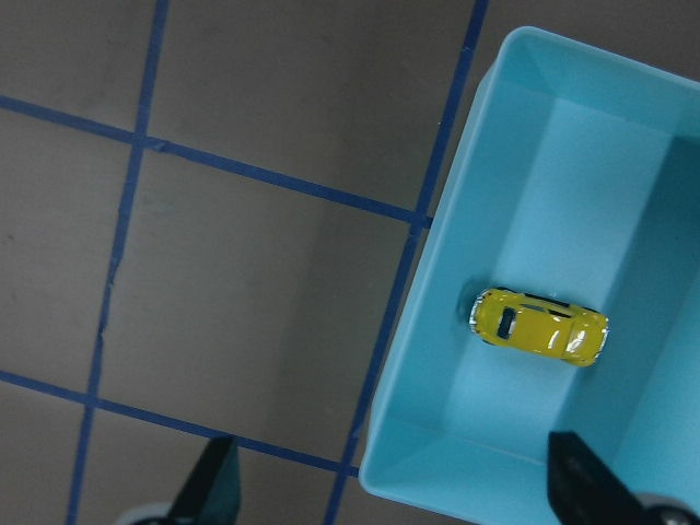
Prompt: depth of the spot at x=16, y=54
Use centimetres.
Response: 41.0 centimetres, roughly.

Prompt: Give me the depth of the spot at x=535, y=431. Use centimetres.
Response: Estimated at 45.3 centimetres.

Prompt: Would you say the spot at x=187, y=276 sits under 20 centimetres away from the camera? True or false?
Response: false

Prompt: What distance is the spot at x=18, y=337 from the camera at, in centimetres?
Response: 45.8 centimetres, roughly.

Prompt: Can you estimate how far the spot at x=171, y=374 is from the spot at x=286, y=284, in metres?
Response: roughly 0.136 metres

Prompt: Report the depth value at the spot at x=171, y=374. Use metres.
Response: Looks like 0.459 metres.

